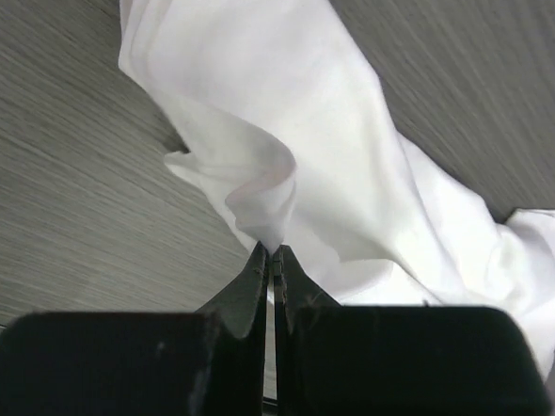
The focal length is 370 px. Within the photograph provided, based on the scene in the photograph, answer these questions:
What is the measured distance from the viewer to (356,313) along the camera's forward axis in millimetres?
34

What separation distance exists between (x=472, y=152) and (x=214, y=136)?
8.58 inches

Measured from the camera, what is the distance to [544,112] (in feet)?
0.972

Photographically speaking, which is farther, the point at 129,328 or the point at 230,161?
the point at 230,161

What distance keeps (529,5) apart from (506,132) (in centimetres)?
9.2

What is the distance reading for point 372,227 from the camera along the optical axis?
264mm

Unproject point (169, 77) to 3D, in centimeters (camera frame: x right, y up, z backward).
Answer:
(-5.3, 6.4, -18.2)

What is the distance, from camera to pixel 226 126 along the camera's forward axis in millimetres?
182

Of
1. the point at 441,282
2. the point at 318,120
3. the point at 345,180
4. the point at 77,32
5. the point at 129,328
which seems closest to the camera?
the point at 129,328

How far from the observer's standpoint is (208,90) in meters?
0.191

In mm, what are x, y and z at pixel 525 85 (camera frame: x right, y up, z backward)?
(190, 94, -276)

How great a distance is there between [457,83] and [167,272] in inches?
9.57

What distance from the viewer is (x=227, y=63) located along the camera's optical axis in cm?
18.8

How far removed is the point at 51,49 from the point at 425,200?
255mm

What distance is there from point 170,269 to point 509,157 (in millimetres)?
290

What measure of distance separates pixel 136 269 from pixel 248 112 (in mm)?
132

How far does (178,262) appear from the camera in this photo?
10.12 inches

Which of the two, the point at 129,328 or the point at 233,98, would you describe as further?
the point at 233,98

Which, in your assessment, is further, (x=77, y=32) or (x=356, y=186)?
(x=356, y=186)

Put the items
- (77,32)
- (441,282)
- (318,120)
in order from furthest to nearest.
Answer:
1. (441,282)
2. (318,120)
3. (77,32)

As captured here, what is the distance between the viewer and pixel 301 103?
206 millimetres

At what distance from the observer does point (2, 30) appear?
166 mm

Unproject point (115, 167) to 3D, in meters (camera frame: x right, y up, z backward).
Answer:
(-0.093, 0.023, -0.212)
